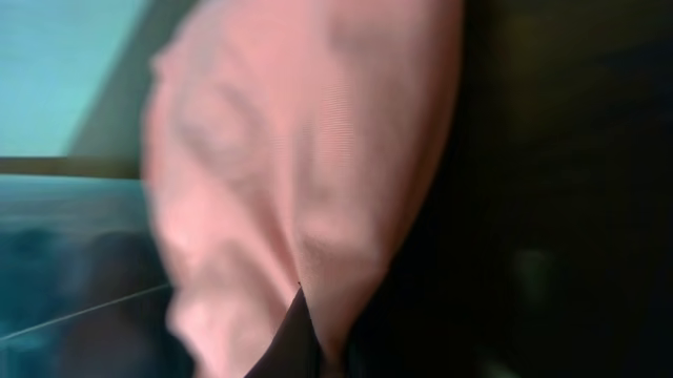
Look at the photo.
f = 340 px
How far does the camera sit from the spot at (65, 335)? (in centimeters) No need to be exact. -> 20 centimeters.
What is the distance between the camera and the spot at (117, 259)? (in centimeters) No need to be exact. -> 23 centimeters.
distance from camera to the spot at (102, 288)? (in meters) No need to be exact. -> 0.22 meters.
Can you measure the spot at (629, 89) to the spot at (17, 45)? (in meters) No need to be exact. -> 0.45 meters.
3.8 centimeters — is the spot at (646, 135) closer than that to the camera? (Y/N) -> N.
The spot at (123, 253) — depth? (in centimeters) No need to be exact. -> 23 centimeters.
